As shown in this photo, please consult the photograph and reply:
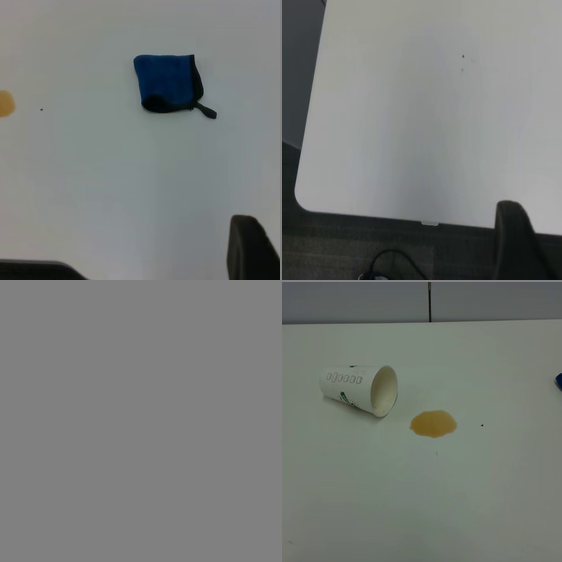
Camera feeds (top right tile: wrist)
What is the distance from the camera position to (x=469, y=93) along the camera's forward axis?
50.9 cm

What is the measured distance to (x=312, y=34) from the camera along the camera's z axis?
1143 millimetres

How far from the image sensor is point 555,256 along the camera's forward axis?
119.0 centimetres

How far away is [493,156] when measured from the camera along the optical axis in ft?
1.589

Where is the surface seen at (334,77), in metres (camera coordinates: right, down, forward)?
(-0.128, -0.093, 0.540)

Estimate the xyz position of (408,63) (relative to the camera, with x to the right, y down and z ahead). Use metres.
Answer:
(-0.020, -0.111, 0.531)

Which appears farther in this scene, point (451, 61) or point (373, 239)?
point (373, 239)

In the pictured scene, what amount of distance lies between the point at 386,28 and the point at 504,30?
0.173 meters

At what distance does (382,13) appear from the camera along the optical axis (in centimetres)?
55.6

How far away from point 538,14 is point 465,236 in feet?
2.929

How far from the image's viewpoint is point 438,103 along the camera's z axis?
1.678ft

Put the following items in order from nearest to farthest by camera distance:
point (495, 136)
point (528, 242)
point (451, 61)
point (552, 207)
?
point (528, 242), point (552, 207), point (495, 136), point (451, 61)

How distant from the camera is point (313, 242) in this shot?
4.328 ft

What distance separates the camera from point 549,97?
495 millimetres

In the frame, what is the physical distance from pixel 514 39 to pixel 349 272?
1.044 m

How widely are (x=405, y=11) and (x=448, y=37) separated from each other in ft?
0.264

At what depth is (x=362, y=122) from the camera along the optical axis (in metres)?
0.517

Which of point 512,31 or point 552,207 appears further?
point 512,31

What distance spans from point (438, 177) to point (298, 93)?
738mm

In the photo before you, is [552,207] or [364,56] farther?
[364,56]

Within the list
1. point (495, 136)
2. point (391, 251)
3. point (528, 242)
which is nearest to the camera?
point (528, 242)

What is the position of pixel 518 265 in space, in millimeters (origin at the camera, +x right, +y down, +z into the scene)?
(23, 30, 86)

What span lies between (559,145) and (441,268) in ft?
2.895
